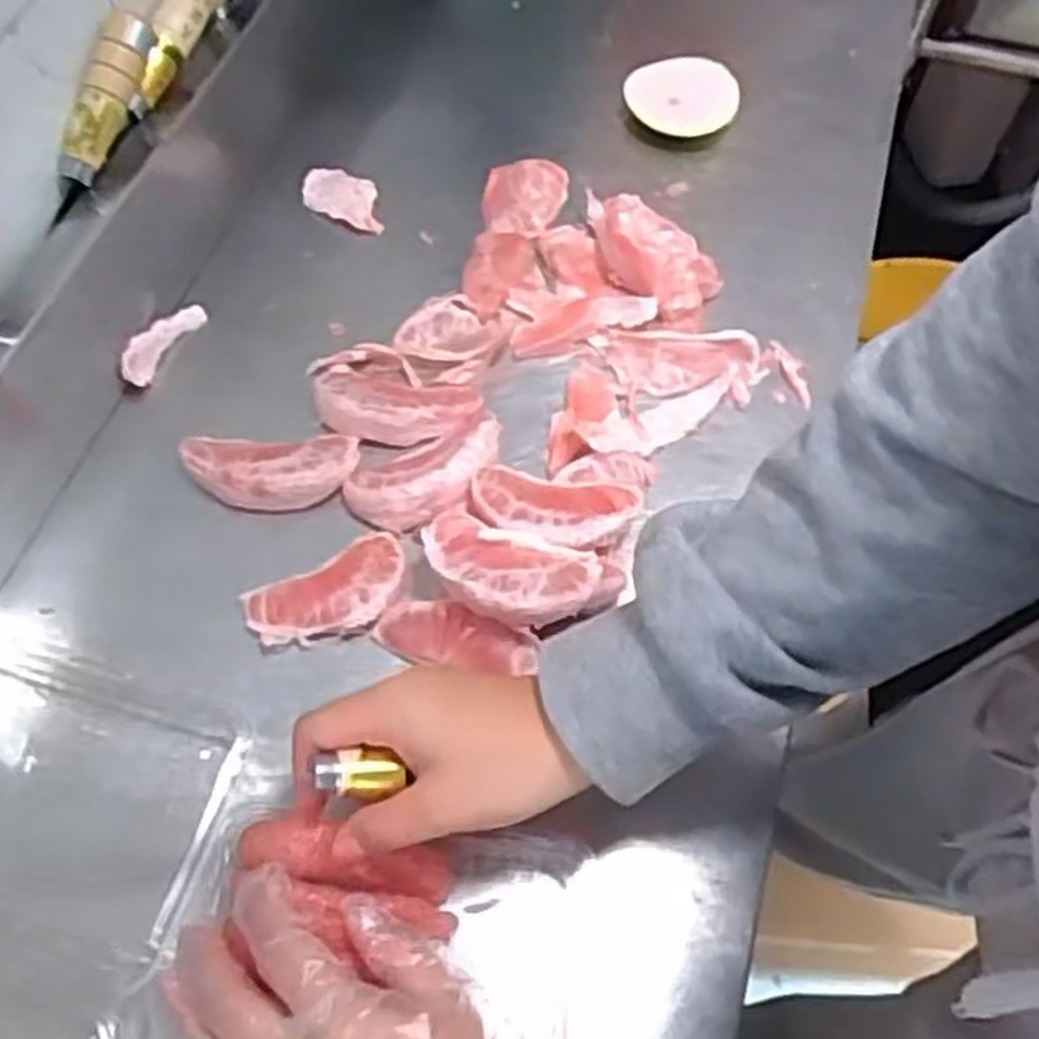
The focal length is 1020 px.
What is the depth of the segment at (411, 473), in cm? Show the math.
Endpoints: (343, 502), (501, 427)
Physical size ≈ 9.9 cm
Size in pixels = sqrt((501 - 343)^2 + (502 - 427)^2) = 175 px
Depth = focal length * physical size / size in pixels = 1020 * 9.9 / 175 = 57.7 cm
